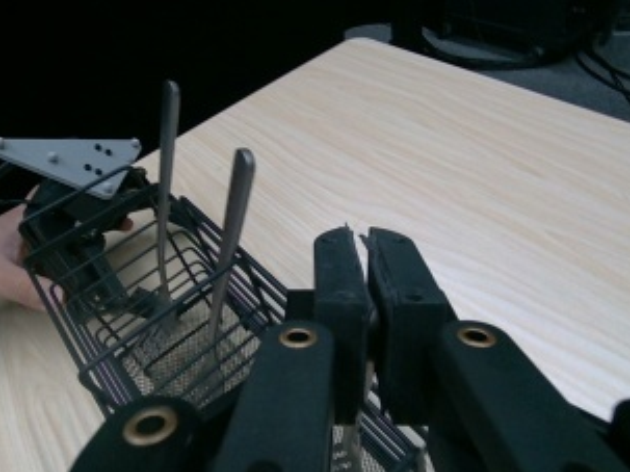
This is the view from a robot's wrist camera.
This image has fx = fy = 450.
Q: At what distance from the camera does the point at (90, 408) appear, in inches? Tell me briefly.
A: Its depth is about 12.4 inches.
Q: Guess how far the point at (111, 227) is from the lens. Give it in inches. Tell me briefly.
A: It's roughly 15.1 inches from the lens.
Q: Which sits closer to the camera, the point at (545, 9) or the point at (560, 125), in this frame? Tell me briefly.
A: Looks like the point at (560, 125).
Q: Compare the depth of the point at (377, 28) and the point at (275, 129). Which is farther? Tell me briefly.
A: Probably the point at (377, 28).
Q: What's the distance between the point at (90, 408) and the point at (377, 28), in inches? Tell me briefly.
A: Looks like 66.5 inches.
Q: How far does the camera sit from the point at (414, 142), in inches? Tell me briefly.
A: About 17.8 inches.
